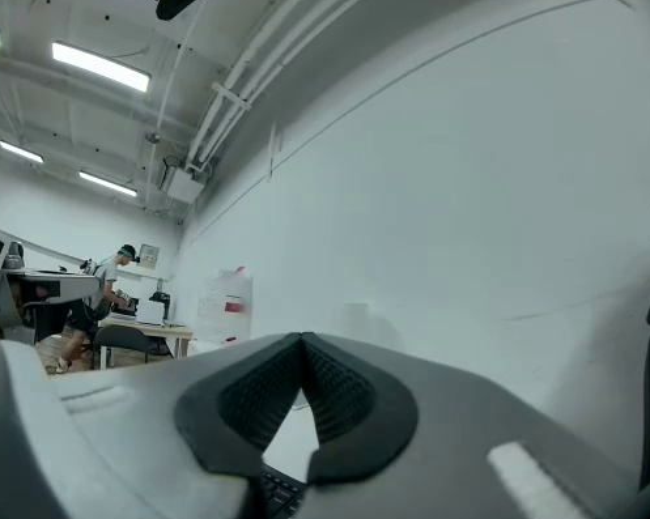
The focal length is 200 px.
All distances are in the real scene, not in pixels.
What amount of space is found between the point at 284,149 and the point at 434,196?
122.9cm

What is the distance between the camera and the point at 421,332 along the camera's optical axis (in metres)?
0.56

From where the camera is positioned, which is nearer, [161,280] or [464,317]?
[464,317]

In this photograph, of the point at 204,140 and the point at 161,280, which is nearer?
the point at 204,140

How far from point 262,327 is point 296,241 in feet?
1.79

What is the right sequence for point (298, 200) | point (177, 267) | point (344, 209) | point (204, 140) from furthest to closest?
1. point (177, 267)
2. point (204, 140)
3. point (298, 200)
4. point (344, 209)

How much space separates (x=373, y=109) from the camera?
842 millimetres

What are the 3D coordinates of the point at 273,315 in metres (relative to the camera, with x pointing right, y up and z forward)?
(-0.273, -0.313, 1.053)

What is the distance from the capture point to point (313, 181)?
41.81 inches

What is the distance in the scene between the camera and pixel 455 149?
1.852ft

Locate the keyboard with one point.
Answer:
(276,494)

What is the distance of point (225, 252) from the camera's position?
5.854 ft

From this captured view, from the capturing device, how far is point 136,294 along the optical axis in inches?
145.32

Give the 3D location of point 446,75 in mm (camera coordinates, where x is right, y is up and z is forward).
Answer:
(565, 771, 581)

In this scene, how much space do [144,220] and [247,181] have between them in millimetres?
4456

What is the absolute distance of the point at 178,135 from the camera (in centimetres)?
224.4

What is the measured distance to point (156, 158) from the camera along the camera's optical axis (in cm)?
249.0

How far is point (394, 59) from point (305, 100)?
2.868ft
